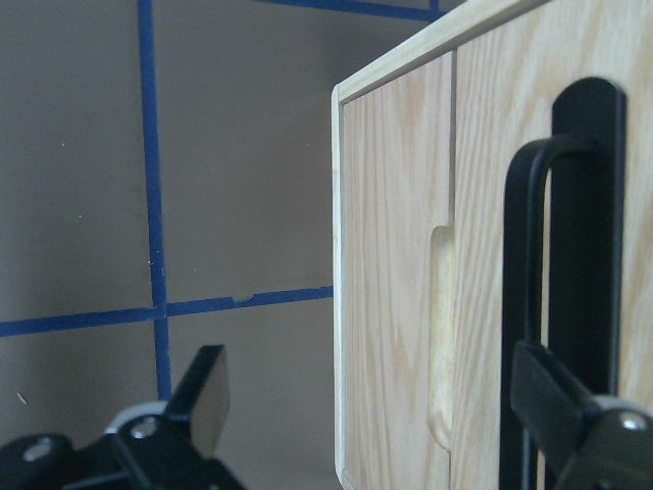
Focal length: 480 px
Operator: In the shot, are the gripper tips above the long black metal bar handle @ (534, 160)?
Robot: No.
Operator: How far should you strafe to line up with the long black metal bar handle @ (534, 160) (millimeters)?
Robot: Just about 52 millimeters to the right.
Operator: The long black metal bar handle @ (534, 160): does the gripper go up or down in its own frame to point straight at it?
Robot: It's up in the gripper's frame.
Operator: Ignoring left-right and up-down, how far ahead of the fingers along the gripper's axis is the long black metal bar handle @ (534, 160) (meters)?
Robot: About 0.008 meters along the axis.
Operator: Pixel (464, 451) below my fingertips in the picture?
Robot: Yes.
